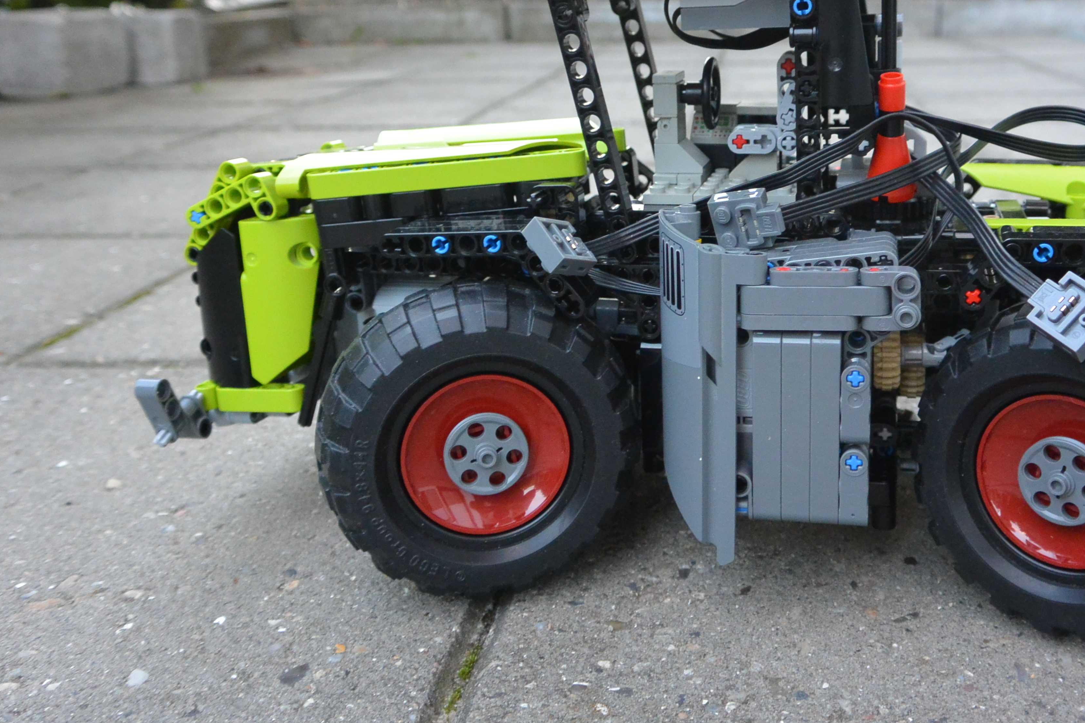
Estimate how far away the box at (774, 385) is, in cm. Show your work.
Endpoints: (721, 246), (721, 564)
Physical size: about 9.1 cm
Apparent size = 564 - 246 = 318 px
Focal length: about 1120 px
Distance from the camera = focal length * physical size / apparent size = 1120 * 9.1 / 318 = 32.1 cm
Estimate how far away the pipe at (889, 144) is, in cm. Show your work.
Endpoints: (881, 73), (895, 203)
Physical size: about 4.1 cm
Apparent size = sqrt((895 - 881)^2 + (203 - 73)^2) = 131 px
Distance from the camera = focal length * physical size / apparent size = 1120 * 4.1 / 131 = 35.1 cm
